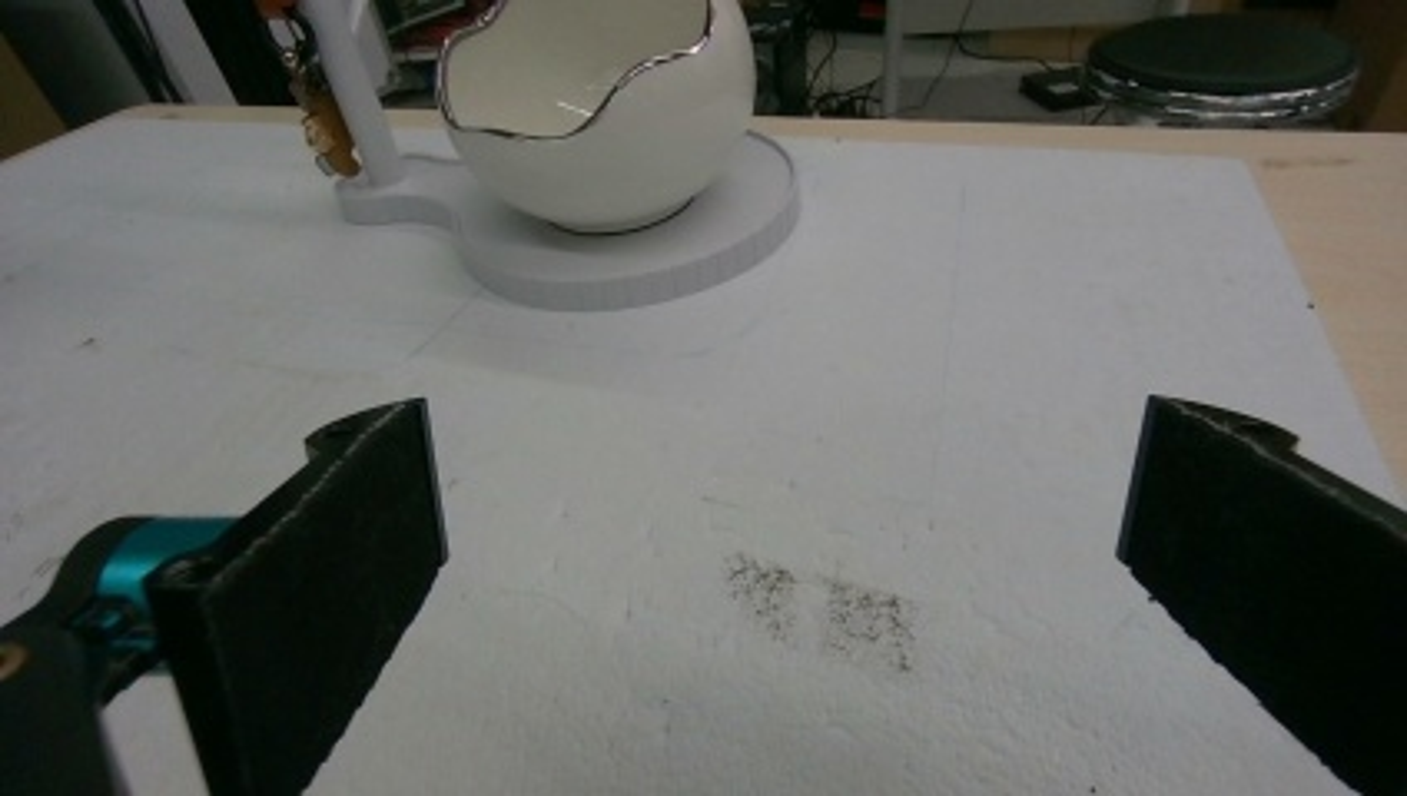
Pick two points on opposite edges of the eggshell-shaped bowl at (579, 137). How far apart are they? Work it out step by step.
True size: about 12.5 cm
Edges: (443, 116), (748, 116)
Apparent size = 748 - 443 = 305 px
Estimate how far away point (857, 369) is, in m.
0.258
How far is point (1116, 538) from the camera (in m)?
0.195
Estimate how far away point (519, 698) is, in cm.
17.9
